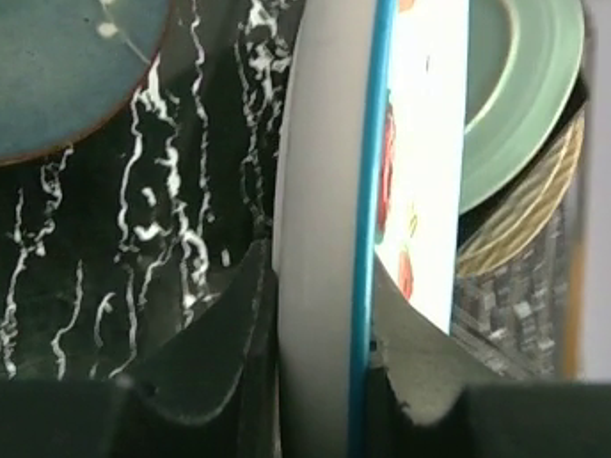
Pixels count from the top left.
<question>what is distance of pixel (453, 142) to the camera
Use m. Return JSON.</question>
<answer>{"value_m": 0.266}</answer>
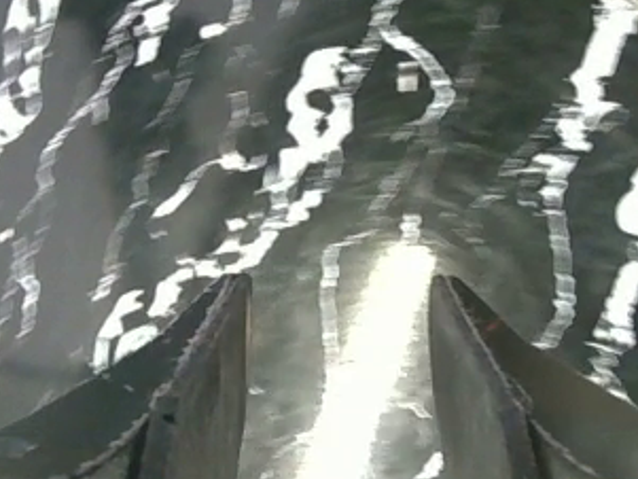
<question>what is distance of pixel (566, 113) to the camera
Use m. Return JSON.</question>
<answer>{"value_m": 0.274}</answer>
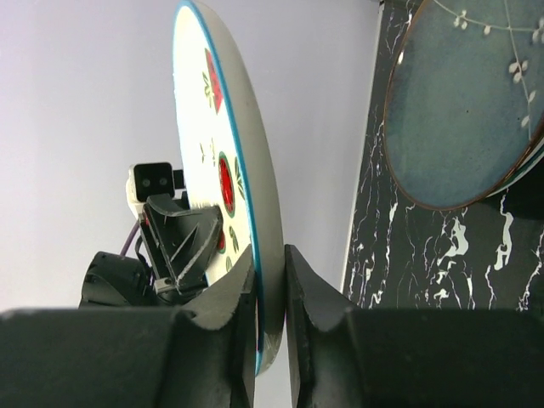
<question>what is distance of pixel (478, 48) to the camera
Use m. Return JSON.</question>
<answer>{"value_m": 0.279}</answer>
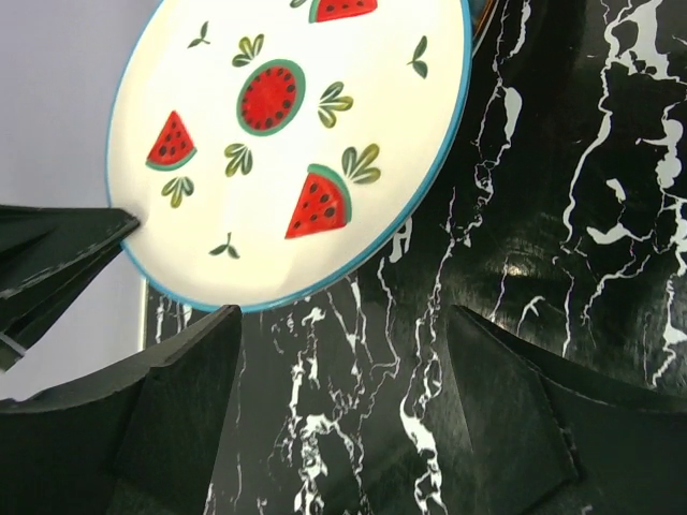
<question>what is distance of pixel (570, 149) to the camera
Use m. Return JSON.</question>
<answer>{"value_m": 0.199}</answer>
